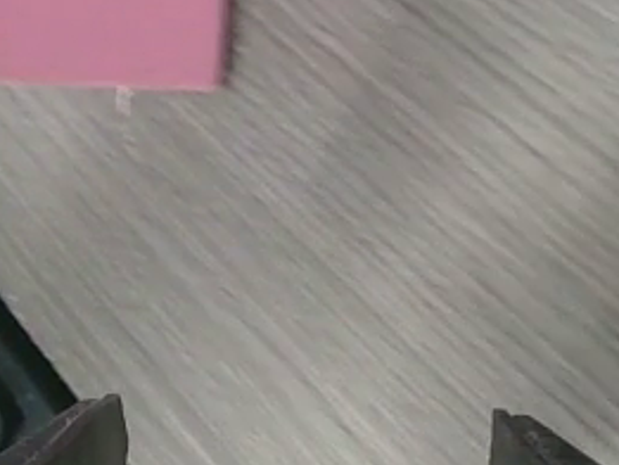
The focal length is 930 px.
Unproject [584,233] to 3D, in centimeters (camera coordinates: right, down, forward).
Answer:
(5.3, 0.0, 17.9)

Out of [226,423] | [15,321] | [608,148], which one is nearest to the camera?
[608,148]

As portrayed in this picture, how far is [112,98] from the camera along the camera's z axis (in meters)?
0.268

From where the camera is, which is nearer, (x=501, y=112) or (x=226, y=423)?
(x=501, y=112)

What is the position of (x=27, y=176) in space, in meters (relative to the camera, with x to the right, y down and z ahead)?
(-0.090, -0.017, 0.300)

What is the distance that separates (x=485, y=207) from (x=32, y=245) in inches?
6.59

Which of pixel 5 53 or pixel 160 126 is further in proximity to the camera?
pixel 160 126

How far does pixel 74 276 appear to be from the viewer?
28.8cm

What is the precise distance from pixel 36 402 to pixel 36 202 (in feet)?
0.218

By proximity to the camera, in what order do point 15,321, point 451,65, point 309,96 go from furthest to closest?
point 15,321 > point 309,96 > point 451,65

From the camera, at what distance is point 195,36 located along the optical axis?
0.739ft

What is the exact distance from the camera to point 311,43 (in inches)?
8.60

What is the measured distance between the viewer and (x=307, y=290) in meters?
0.226

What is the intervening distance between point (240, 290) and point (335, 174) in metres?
0.044

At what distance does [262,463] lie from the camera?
0.242 meters

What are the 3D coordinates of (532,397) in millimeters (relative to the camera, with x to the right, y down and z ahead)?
(46, 34, 189)

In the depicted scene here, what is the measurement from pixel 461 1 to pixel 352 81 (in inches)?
1.24

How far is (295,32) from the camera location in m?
0.221

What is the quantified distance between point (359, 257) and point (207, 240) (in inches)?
2.00

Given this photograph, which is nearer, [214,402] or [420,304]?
[420,304]

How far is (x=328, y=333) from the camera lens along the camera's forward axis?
8.79 inches

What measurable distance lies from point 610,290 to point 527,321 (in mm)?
19

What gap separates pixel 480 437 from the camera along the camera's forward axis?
19.8 cm
